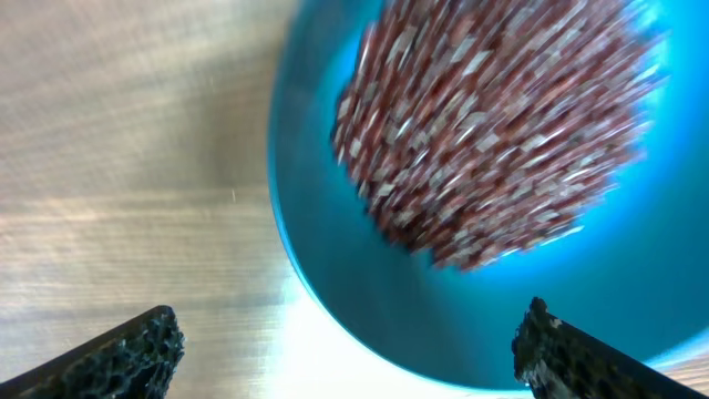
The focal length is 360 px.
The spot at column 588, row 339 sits 75 mm from the camera.
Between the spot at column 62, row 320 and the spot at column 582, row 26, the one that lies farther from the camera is the spot at column 62, row 320.
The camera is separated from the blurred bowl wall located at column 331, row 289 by 112 mm.
